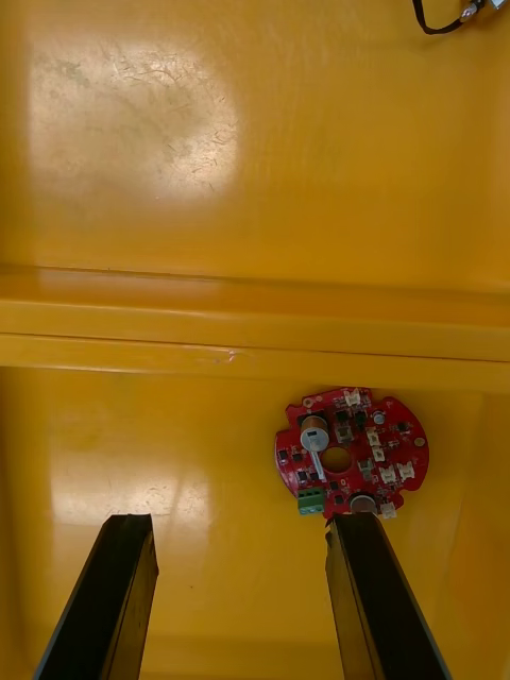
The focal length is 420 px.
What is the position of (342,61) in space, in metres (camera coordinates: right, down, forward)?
(0.049, -0.134, 0.206)

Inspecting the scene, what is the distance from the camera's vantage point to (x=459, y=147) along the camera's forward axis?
21.6 centimetres

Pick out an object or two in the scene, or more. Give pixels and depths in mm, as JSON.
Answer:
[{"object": "yellow bin", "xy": [138, 446], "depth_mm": 265}]

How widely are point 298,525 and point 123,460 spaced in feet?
0.404

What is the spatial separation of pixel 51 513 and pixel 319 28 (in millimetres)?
328

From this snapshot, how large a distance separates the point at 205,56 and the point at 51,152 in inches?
3.71

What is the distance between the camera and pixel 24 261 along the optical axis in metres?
0.235

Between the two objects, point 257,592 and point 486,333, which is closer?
point 486,333

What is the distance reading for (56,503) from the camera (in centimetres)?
27.7

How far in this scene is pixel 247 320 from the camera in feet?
0.582

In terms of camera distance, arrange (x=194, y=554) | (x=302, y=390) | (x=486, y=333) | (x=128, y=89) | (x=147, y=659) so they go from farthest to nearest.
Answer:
(x=147, y=659) > (x=194, y=554) > (x=302, y=390) > (x=128, y=89) > (x=486, y=333)

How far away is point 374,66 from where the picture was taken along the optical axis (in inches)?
8.13

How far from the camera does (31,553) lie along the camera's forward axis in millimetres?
288

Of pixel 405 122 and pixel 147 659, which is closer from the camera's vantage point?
pixel 405 122

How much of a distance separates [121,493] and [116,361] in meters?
0.133

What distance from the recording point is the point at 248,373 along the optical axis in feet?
0.600

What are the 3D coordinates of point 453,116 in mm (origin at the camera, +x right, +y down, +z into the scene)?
(107, -110, 212)

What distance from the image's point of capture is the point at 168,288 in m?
0.212
